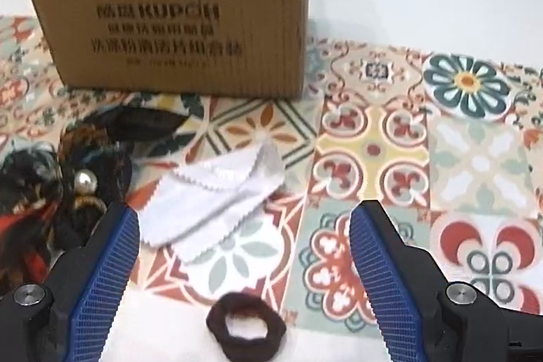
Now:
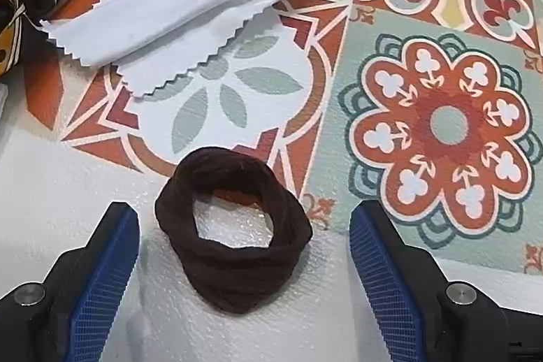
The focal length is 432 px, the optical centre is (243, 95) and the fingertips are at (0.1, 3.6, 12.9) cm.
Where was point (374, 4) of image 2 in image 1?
[319, 194]
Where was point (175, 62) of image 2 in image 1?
[205, 241]
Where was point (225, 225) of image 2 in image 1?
[242, 328]
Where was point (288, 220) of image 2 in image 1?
[275, 324]
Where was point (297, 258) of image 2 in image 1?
[280, 342]
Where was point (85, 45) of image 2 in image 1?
[149, 233]
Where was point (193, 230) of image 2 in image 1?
[226, 332]
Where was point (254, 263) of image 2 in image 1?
[259, 345]
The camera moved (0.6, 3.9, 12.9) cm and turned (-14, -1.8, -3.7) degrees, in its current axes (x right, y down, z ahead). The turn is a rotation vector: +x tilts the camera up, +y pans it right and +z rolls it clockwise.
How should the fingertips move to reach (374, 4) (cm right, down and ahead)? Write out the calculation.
Match in image 1: (319, 194)
Lens distortion: too large to triangulate
Depth ≈ 17.9 cm
Right of the camera ≈ 5.7 cm
Down from the camera ≈ -4.0 cm
Offset = (right, down, depth) − fingertips = (5.7, -4.0, 17.9) − (0.1, 3.6, 12.9) = (5.6, -7.6, 5.0) cm
If I closed now, would that point be between the fingertips? no
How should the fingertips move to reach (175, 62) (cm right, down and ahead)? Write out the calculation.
Match in image 1: (205, 241)
Lens distortion: too large to triangulate
Depth ≈ 16.6 cm
Right of the camera = (x − centre x) × depth ÷ focal length = (175 − 243) × 16.6 ÷ 432 = -2.6 cm
Down from the camera = (y − centre y) × depth ÷ focal length = (62 − 95) × 16.6 ÷ 432 = -1.3 cm
Offset = (right, down, depth) − fingertips = (-2.6, -1.3, 16.6) − (0.1, 3.6, 12.9) = (-2.7, -4.9, 3.7) cm
If I closed now, would that point be between the fingertips? no
